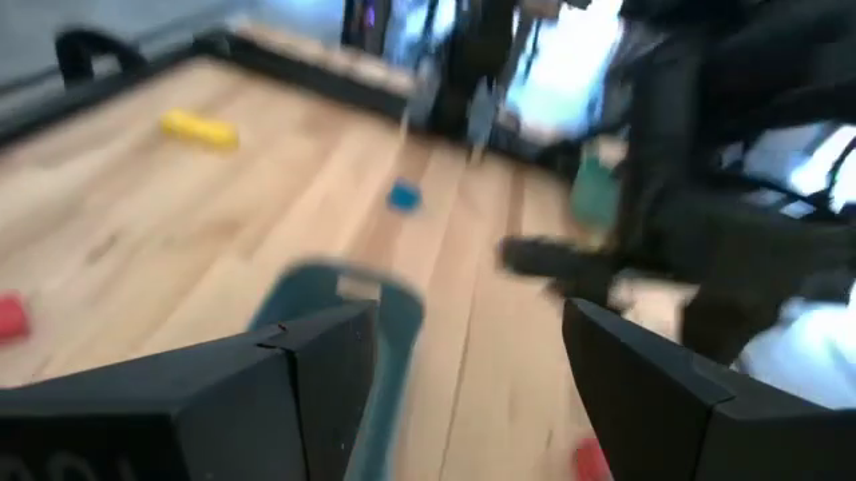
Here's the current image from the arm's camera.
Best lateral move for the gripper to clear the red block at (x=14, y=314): right.
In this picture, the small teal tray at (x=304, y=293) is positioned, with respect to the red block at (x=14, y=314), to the right.
